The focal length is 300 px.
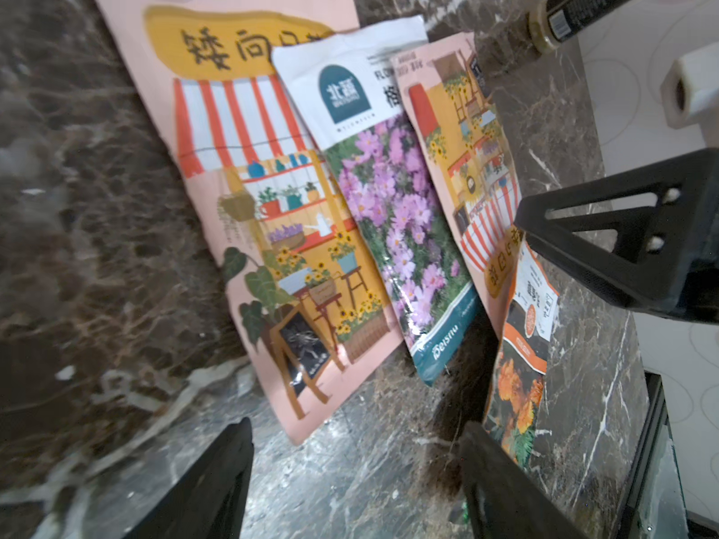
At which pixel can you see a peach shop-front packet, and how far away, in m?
[261, 234], 0.118 m

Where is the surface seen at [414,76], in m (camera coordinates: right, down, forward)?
(0.030, -0.101, 0.170)

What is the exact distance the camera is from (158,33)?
9.9cm

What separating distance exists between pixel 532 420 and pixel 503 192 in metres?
0.16

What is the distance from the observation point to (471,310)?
199 millimetres

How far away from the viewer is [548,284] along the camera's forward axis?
269 millimetres

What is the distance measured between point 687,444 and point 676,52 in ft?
1.81

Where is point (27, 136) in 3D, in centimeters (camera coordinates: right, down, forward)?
(-9.9, -3.7, 8.7)

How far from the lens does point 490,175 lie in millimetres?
217

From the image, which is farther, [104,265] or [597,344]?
[597,344]

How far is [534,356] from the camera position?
237 millimetres

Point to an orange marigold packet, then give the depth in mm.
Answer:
(523, 364), 223 mm

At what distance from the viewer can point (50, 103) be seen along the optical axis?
0.297ft

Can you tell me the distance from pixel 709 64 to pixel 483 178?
0.12 meters

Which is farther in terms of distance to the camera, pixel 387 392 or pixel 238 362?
pixel 387 392

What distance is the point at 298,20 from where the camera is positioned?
138mm

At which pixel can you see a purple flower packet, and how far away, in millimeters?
[391, 223], 158 millimeters

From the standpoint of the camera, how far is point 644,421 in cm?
43.8

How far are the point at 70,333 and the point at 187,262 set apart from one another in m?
0.04

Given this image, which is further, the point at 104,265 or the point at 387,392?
the point at 387,392
